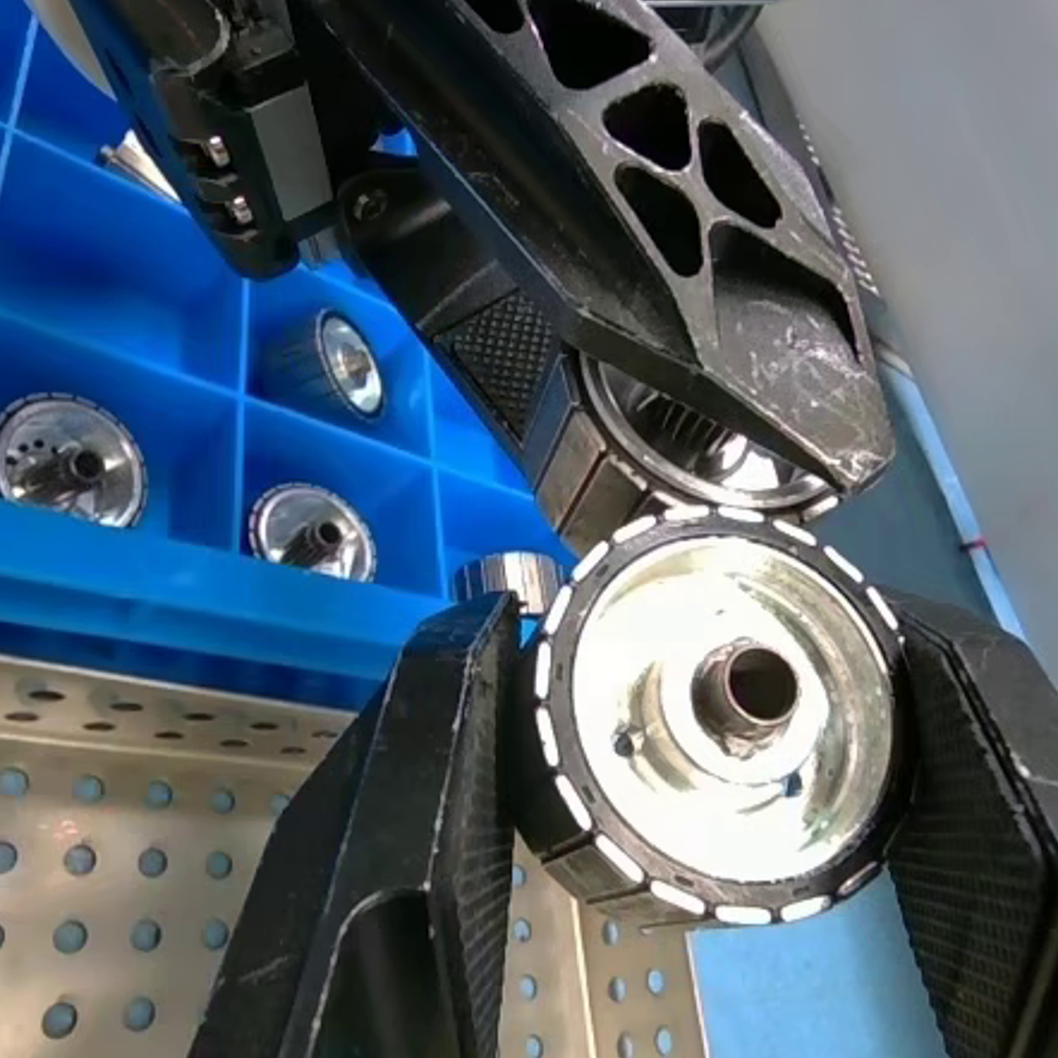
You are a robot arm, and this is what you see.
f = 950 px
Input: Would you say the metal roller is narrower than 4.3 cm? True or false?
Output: True
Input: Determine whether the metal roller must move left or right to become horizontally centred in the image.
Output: left
